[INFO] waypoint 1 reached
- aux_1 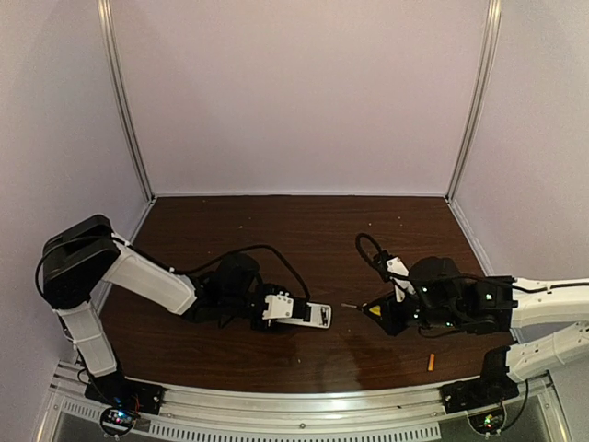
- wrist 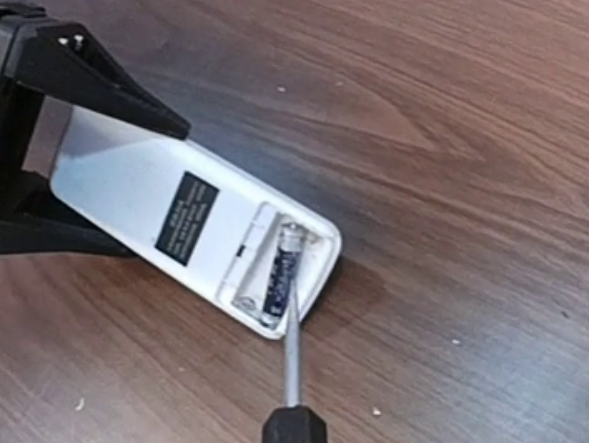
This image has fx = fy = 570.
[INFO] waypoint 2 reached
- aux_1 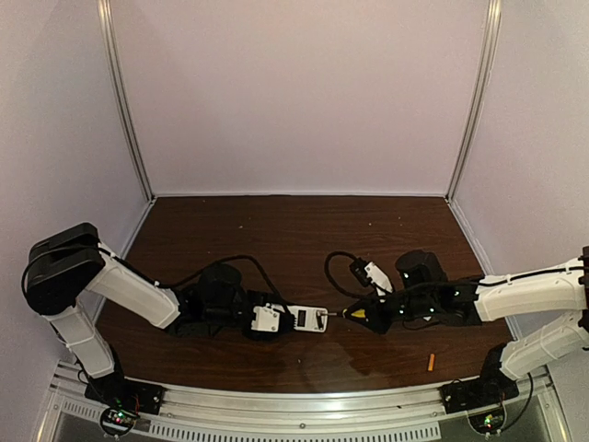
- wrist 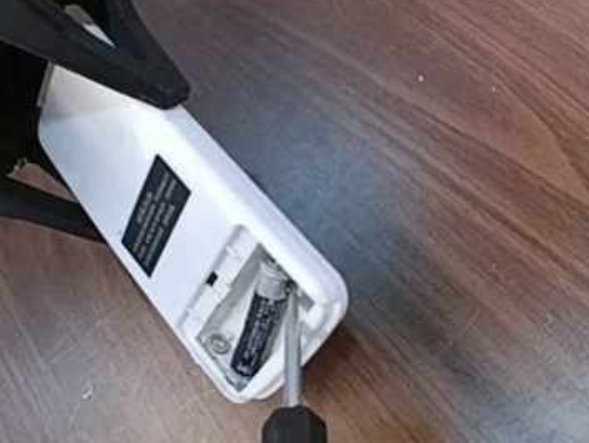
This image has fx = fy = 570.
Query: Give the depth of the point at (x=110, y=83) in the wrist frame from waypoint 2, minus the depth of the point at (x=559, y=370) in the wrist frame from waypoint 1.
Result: -51 mm.
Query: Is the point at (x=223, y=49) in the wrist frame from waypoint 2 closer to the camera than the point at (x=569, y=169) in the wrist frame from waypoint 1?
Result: No.
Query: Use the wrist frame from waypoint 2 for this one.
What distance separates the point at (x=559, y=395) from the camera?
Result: 162 mm.
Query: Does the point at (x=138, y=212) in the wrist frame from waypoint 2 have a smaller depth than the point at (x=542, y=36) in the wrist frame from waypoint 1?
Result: Yes.
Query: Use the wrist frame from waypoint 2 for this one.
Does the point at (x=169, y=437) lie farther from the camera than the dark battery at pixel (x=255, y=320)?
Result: Yes.
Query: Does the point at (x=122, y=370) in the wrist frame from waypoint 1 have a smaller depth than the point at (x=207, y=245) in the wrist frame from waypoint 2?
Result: No.
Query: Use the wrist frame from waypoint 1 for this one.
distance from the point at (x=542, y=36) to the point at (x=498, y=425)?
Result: 194 mm.
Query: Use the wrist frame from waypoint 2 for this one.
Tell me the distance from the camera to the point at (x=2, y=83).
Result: 184 mm.
